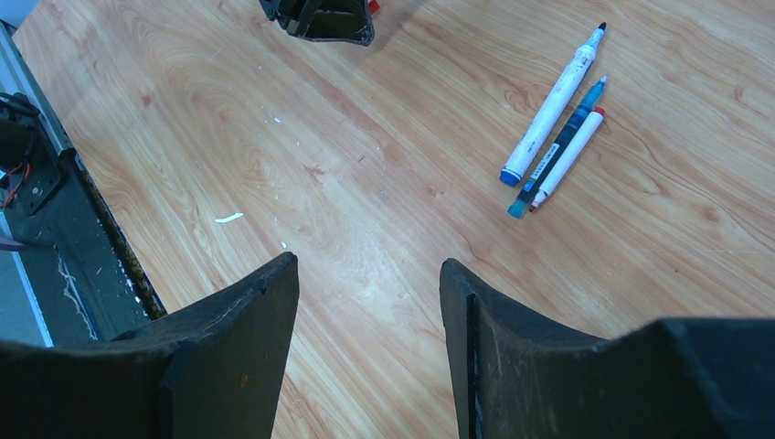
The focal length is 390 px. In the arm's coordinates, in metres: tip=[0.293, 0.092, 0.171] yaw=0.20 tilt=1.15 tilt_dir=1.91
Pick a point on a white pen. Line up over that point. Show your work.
White pen: pixel (593, 121)
Where the gripper would land: (441, 291)
Gap right in the picture ≈ 0.114 m
Gap up in the picture ≈ 0.114 m
Picture right, in the arm's axes = (cos(yaw), sin(yaw)) = (cos(0.20), sin(0.20)) = (0.980, 0.199)
Picture up, in the arm's axes = (-sin(yaw), cos(yaw)) = (-0.199, 0.980)
Move = gap right * picture right + gap up * picture up = 0.114 * (0.980, 0.199) + 0.114 * (-0.199, 0.980) = (0.089, 0.134) m
New position = tip + move = (0.293, 0.092) + (0.089, 0.134) = (0.382, 0.226) m
Distance to move = sqrt(0.089^2 + 0.134^2) = 0.161 m
Lined up to begin with (within 0.02 m)? 0.161 >= 0.02, so no
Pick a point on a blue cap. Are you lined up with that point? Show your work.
Blue cap: pixel (509, 178)
Where the gripper would land: (441, 291)
Gap right in the picture ≈ 0.055 m
Gap up in the picture ≈ 0.078 m
Picture right, in the arm's axes = (cos(yaw), sin(yaw)) = (cos(0.20), sin(0.20)) = (0.980, 0.199)
Picture up, in the arm's axes = (-sin(yaw), cos(yaw)) = (-0.199, 0.980)
Move = gap right * picture right + gap up * picture up = 0.055 * (0.980, 0.199) + 0.078 * (-0.199, 0.980) = (0.038, 0.087) m
New position = tip + move = (0.293, 0.092) + (0.038, 0.087) = (0.331, 0.179) m
Distance to move = sqrt(0.038^2 + 0.087^2) = 0.095 m
Lined up (within 0.02 m)? 0.095 >= 0.02, so no
